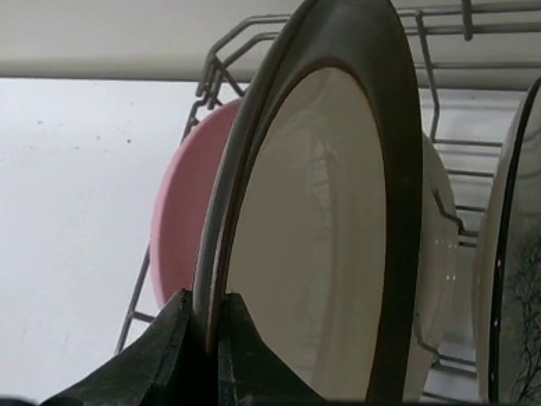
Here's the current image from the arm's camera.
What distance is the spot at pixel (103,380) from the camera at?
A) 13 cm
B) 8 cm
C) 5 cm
B) 8 cm

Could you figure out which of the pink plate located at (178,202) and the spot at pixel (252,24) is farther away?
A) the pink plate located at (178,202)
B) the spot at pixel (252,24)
B) the spot at pixel (252,24)

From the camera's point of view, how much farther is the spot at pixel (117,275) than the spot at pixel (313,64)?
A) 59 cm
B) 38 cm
B) 38 cm

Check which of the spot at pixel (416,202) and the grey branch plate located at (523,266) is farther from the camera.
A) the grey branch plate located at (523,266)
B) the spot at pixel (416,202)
A) the grey branch plate located at (523,266)

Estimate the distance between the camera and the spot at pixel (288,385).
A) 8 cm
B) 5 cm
A) 8 cm

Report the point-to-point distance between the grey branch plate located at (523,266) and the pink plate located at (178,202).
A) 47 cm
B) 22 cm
B) 22 cm

